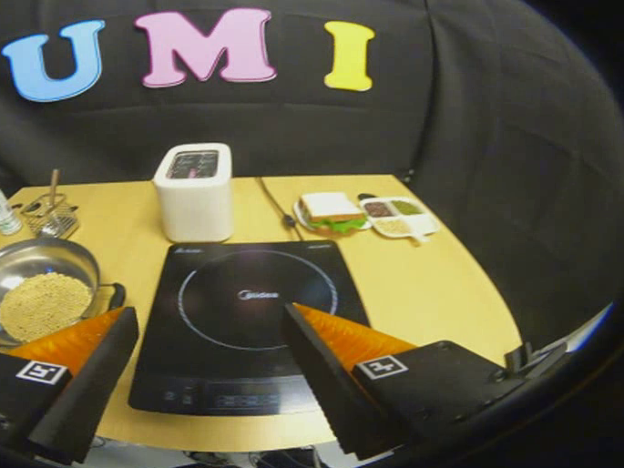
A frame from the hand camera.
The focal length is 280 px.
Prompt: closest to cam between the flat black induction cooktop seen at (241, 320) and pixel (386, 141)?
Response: The flat black induction cooktop seen at (241, 320).

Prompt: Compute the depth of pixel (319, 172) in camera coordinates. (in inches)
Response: 37.2 inches.

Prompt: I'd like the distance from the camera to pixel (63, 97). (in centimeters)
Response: 47.6 centimeters.

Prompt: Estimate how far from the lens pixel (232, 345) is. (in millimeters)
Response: 291 millimeters.

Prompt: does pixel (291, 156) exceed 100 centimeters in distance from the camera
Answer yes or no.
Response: No.

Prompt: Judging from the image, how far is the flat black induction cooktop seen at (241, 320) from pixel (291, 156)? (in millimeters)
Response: 674 millimeters.

